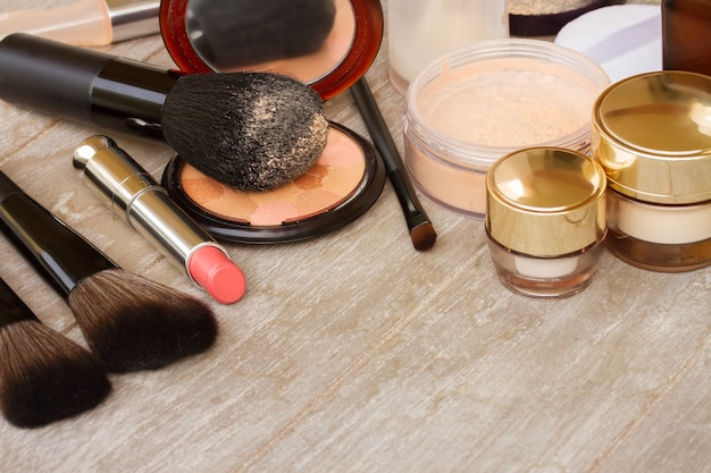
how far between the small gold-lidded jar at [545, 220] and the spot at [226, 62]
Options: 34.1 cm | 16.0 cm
16.0 cm
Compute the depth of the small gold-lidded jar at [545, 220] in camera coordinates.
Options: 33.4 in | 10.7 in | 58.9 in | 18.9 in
18.9 in
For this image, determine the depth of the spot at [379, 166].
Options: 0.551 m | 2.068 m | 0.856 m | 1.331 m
0.551 m
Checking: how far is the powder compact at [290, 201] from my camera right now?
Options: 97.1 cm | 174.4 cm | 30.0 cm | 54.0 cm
54.0 cm
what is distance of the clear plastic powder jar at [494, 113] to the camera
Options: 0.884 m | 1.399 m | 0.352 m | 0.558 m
0.558 m
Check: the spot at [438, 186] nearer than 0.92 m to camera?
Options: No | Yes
Yes
